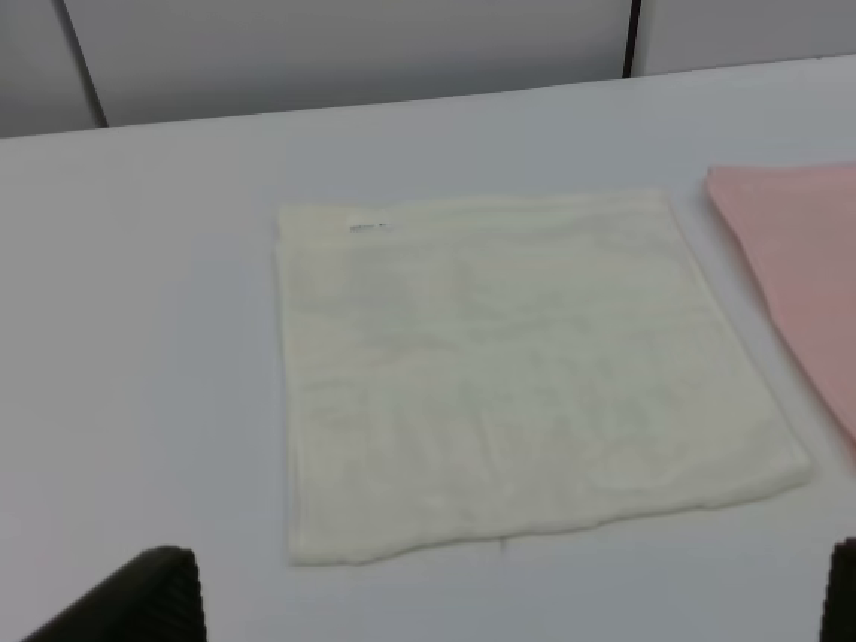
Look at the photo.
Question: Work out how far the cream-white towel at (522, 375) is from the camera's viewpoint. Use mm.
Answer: 485

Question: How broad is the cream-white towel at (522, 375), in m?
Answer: 0.251

